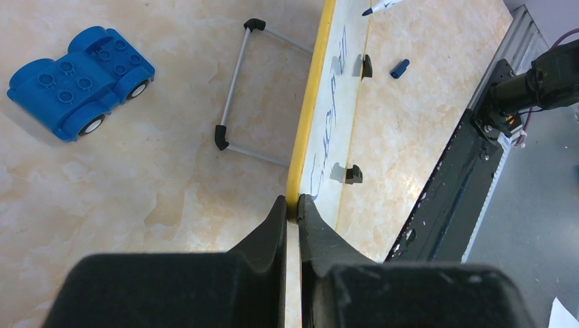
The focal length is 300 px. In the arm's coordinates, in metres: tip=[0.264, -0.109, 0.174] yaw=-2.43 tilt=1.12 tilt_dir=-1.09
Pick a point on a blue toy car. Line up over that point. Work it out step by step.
Blue toy car: pixel (69, 90)
Spot straight below the gripper: (223, 213)
Error right in the picture: about -0.129 m
Error up in the picture: about 0.086 m
Picture right, in the arm's axes = (cos(yaw), sin(yaw)) = (cos(-2.43), sin(-2.43)) = (-0.757, -0.653)
Picture up, in the arm's axes = (-sin(yaw), cos(yaw)) = (0.653, -0.757)
Move = error right * picture right + error up * picture up = -0.129 * (-0.757, -0.653) + 0.086 * (0.653, -0.757) = (0.154, 0.019) m
Target = tip + move = (0.264, -0.109) + (0.154, 0.019) = (0.418, -0.090) m
Length of the move = sqrt(0.154^2 + 0.019^2) = 0.155 m
Lined up before the move (within 0.02 m)? 0.155 >= 0.02, so no
